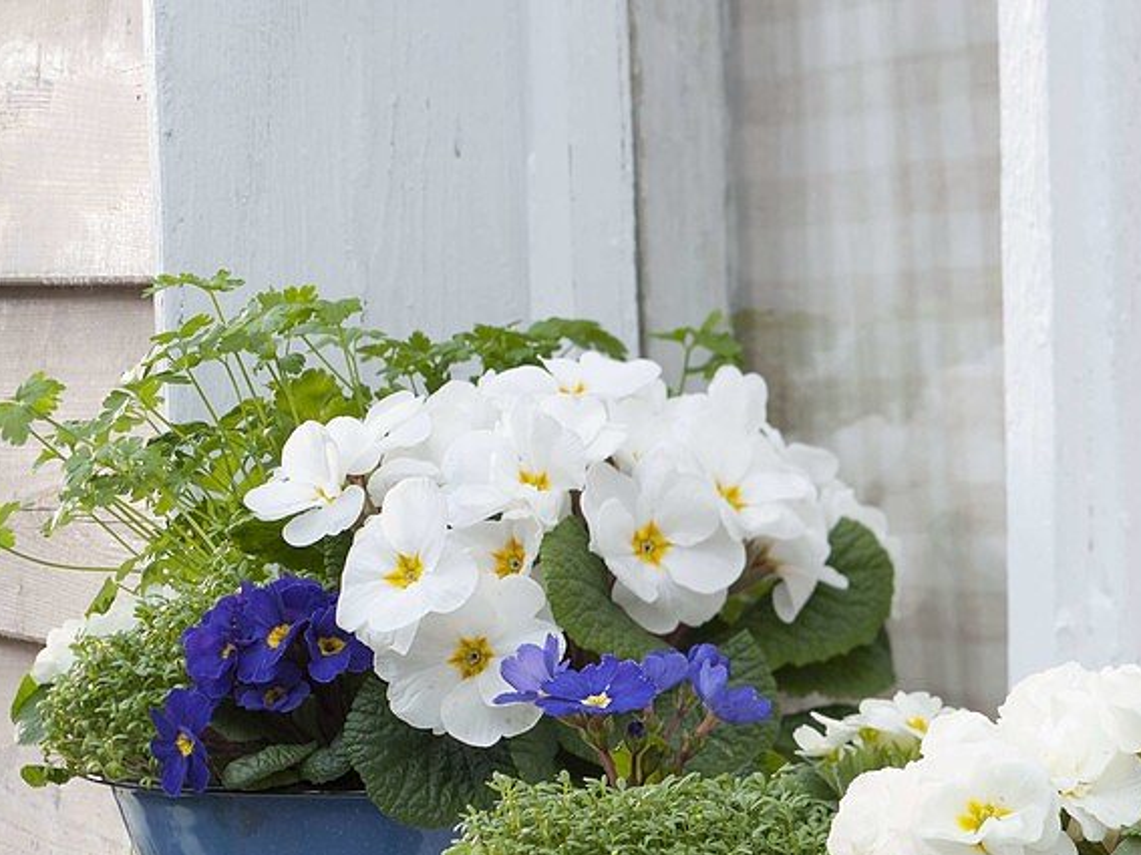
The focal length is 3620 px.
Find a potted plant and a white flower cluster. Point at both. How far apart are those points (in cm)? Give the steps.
Potted plant: pixel (393, 614), depth ≈ 163.8 cm
White flower cluster: pixel (520, 485), depth ≈ 169.8 cm
Offset across the image ≈ 8.4 cm
Depth offset = 169.8 − 163.8 = 6.0 cm
Straight-line distance = √(offset across the image² + depth offset²) = √(8.4² + 6.0²) = 10.3 cm
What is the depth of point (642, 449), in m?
1.73
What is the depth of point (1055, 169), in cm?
168.4
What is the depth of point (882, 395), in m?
1.88
